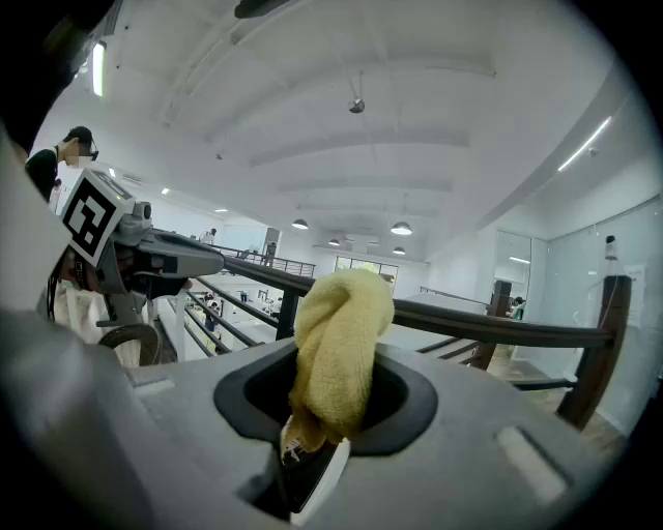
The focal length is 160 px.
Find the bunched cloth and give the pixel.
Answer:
[336,341]

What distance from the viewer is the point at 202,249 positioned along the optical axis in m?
0.171

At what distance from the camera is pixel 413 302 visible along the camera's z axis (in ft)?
1.402
